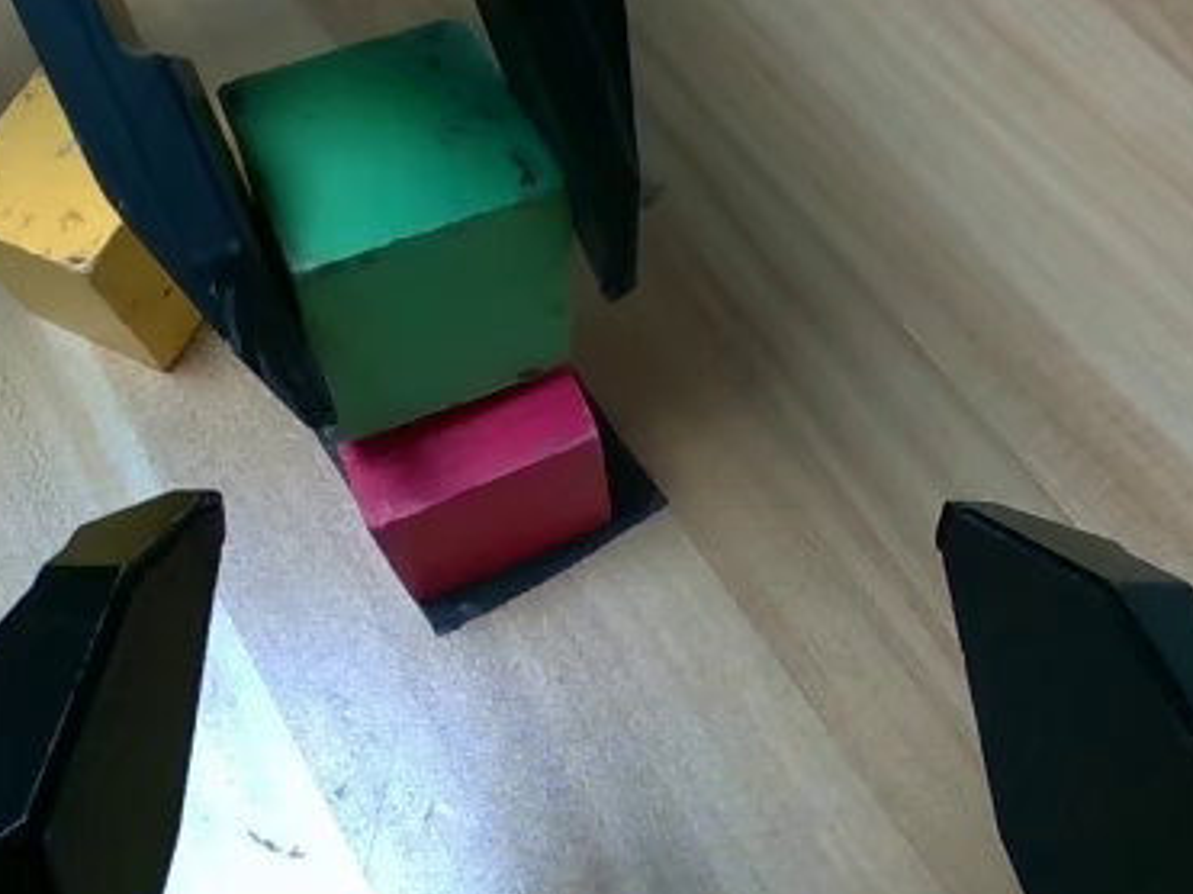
Query: Would a 1 in slot accommodate the red block located at 483,474 widthwise?
Result: no
Query: How far from the camera would you say the green block located at 397,210 is?
Result: 6.9 in
Query: Depth of the red block located at 483,474 from the viewer?
Result: 8.0 in
Query: Any idea how wide the green block located at 397,210 is?
Result: 1.6 in
